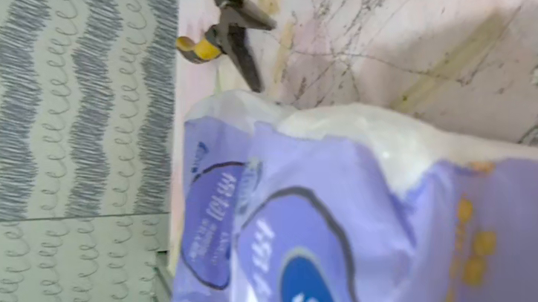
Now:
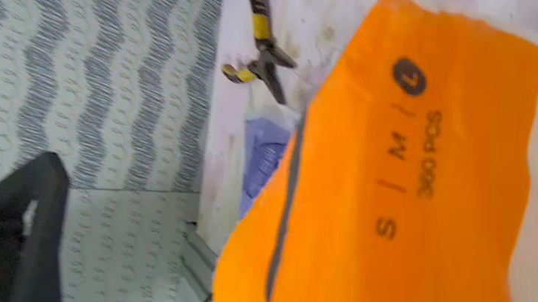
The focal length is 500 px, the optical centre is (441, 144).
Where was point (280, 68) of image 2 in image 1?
[252, 33]
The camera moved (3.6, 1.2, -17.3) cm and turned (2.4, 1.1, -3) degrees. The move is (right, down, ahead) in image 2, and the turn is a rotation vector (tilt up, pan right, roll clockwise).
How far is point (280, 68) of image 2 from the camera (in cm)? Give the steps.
Match in image 1: (252, 33)
Lens distortion: small, but non-square pixels can throw off triangulation
Depth ≈ 47.0 cm
